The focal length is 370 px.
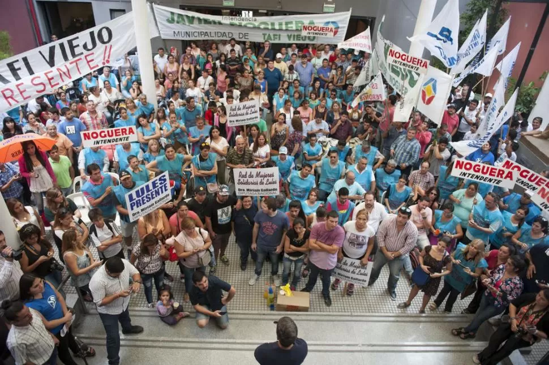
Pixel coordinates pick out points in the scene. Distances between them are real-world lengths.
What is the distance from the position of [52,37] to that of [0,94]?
10874mm

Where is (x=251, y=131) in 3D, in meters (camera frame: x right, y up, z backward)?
(-0.49, 1.08, -7.83)

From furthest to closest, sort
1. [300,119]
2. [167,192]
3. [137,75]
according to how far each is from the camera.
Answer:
[137,75] → [300,119] → [167,192]

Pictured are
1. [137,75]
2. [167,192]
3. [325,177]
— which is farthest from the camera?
[137,75]

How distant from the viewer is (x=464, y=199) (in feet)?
20.2

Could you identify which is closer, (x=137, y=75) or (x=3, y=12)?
(x=137, y=75)

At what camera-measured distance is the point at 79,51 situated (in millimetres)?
5707

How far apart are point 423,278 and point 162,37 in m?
11.2

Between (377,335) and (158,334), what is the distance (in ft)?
9.82

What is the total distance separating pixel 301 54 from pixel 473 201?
7.49m

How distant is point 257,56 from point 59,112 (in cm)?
784

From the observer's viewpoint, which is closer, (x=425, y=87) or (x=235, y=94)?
(x=425, y=87)

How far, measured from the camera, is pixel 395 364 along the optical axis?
4.64m

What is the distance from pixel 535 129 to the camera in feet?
29.3

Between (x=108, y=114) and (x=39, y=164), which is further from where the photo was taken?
(x=108, y=114)

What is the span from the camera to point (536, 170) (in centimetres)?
786

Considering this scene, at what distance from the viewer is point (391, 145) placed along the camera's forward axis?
8.23m

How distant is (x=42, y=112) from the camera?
8.29 metres

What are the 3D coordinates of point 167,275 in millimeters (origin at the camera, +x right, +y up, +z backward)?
(-1686, -1476, -5824)

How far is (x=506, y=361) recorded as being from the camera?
471cm

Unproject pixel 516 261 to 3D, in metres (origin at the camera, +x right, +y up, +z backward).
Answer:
(2.95, -0.97, -4.49)

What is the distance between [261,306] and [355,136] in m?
5.00

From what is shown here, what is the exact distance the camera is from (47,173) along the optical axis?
615 centimetres
